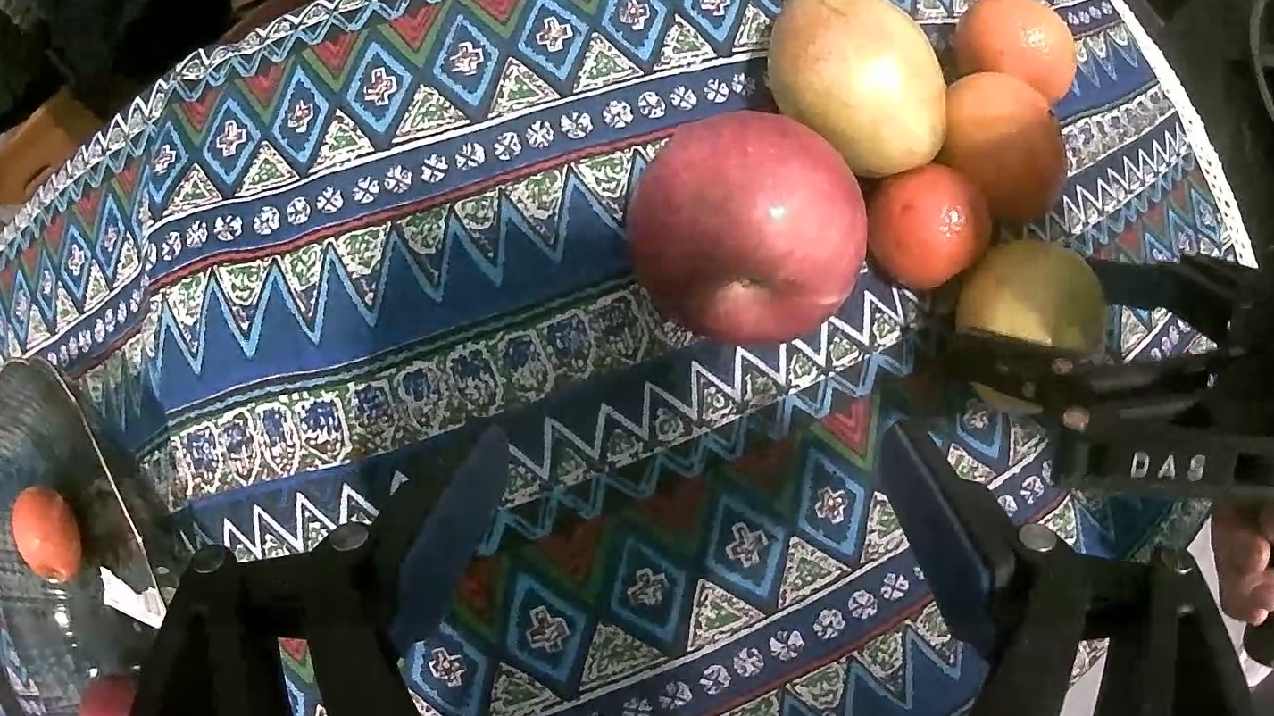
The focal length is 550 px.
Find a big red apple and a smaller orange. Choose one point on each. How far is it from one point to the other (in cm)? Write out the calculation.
Big red apple: pixel (746, 224), depth ~ 13.5 cm
Smaller orange: pixel (929, 224), depth ~ 18.1 cm
Difference across the image ~ 7.1 cm
Depth difference = 18.1 - 13.5 = 4.6 cm
Distance = sqrt(difference across the image**2 + depth difference**2) = sqrt(7.1**2 + 4.6**2) = 8.5 cm
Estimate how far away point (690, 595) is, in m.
0.163
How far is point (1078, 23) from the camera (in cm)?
27.6
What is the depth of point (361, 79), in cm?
18.0
